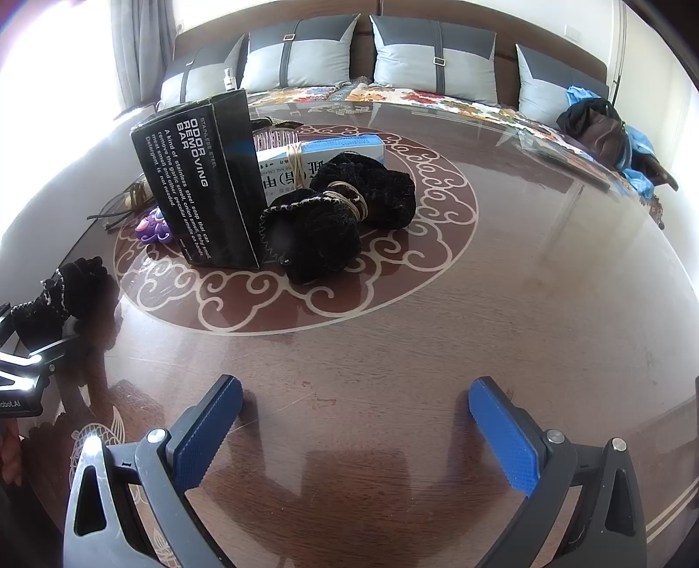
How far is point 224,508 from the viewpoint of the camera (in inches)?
3.09

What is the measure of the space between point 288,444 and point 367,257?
0.112 meters

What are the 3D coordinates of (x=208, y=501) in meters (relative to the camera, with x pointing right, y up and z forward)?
(-0.063, -0.088, 0.079)

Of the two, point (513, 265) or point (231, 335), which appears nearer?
point (231, 335)

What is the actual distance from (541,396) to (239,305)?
16.9 centimetres

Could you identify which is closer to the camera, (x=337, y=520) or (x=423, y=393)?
(x=337, y=520)

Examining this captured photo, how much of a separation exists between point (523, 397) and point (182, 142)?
201 millimetres

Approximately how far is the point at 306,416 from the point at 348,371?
2.8 cm

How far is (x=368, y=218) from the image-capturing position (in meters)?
0.160

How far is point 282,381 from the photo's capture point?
0.116 meters

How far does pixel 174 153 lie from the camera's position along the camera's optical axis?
9.2 centimetres

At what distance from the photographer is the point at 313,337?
129mm

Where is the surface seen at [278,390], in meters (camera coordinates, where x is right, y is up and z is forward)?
(-0.034, -0.041, 0.113)

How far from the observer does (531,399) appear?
0.106 metres

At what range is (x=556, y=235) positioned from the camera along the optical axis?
0.182 m

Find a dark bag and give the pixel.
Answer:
(599, 127)

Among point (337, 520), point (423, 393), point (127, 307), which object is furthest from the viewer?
point (127, 307)

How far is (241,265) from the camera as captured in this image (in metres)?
0.153

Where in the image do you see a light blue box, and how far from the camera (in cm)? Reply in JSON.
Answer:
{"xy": [323, 153], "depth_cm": 16.7}
